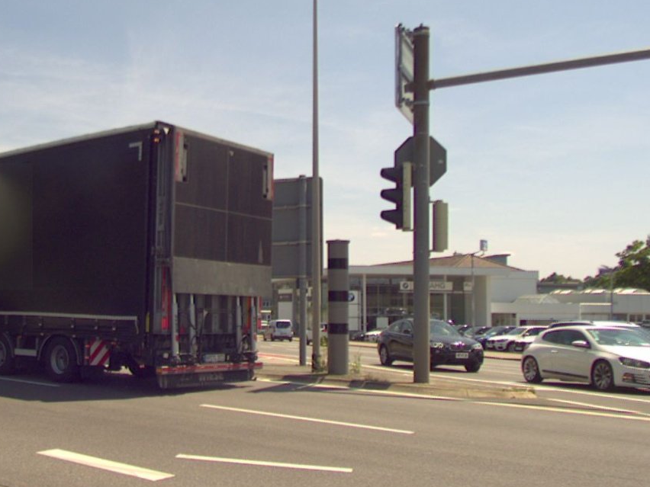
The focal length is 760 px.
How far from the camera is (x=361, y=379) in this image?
14.0 meters

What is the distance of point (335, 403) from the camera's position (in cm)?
1084

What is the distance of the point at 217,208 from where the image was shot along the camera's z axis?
10.8m

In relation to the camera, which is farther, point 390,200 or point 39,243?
point 390,200

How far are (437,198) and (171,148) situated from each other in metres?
5.20

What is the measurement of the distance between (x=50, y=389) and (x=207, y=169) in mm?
4156

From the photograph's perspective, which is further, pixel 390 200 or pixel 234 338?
pixel 390 200

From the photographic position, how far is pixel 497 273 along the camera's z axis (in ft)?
251

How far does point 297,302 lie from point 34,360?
4593 millimetres

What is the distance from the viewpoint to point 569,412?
11.0 meters

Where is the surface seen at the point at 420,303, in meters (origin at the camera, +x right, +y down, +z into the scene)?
(1.61, 1.03, 13.90)

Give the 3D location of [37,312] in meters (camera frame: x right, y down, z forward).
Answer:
(-4.82, 1.13, 12.24)

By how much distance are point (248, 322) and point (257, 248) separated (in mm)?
1094

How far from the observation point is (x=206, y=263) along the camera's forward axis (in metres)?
10.5

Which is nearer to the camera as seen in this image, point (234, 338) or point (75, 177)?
point (234, 338)

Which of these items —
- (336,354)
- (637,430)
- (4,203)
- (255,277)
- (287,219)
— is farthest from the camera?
(336,354)

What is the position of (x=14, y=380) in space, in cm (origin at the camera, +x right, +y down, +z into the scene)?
(-532, 231, 1235)

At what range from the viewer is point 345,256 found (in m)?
14.8

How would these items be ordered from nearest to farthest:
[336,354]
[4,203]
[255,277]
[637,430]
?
[637,430], [255,277], [4,203], [336,354]

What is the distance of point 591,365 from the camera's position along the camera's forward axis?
57.0 feet

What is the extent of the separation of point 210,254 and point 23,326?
4327 millimetres

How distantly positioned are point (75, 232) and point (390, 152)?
5.83 meters

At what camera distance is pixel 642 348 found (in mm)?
17005
